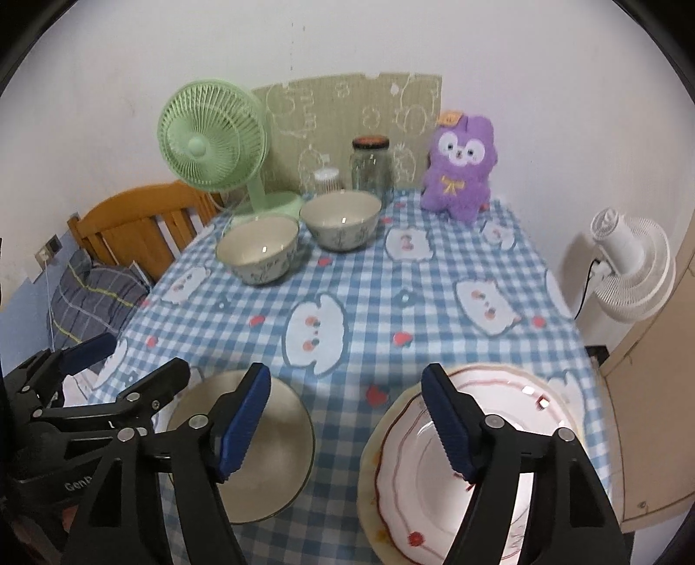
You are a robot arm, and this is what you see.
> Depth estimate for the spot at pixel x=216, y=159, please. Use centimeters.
34.8 centimeters
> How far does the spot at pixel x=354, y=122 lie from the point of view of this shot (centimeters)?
47.4 centimeters
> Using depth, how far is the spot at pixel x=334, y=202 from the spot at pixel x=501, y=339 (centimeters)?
33.4 centimeters
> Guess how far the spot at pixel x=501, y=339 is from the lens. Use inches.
11.0 inches
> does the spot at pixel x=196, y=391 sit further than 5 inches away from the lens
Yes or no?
Yes
